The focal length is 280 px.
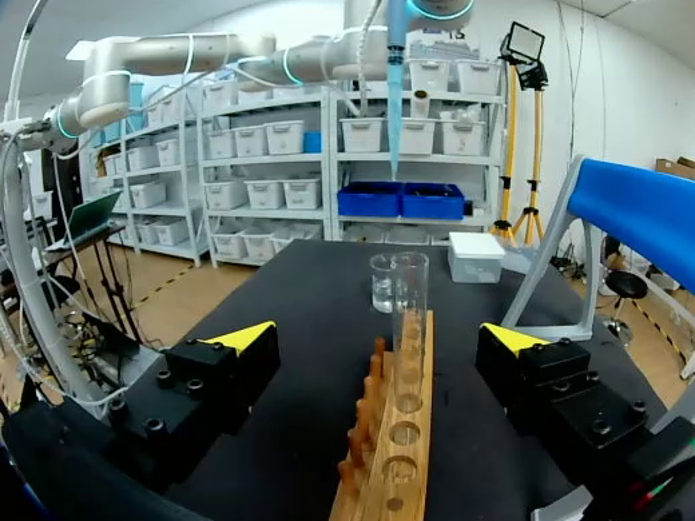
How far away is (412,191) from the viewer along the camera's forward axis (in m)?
2.11

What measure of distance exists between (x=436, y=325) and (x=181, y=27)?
3791 mm

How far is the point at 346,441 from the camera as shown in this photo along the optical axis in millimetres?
246

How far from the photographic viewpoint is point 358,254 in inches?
27.45

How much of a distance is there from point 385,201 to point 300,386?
160.3 cm

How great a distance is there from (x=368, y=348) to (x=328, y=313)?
109 millimetres

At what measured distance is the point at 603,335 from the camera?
29.8cm

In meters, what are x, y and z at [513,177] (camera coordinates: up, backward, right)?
(0.680, -1.987, 1.385)

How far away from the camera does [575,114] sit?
162.6 centimetres

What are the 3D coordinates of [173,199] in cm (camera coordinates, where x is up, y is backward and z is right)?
(65.5, -286.7, -211.9)

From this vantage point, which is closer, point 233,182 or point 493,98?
point 493,98

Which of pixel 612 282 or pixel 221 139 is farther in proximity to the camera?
pixel 221 139

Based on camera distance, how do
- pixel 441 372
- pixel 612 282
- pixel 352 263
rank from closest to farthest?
pixel 441 372 < pixel 352 263 < pixel 612 282

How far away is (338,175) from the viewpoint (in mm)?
1984

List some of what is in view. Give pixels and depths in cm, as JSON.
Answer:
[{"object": "pipette", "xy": [393, 63], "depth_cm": 12.0}]

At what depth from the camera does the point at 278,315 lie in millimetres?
462

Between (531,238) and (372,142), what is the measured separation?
134.1cm

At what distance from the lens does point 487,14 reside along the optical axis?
4.866ft
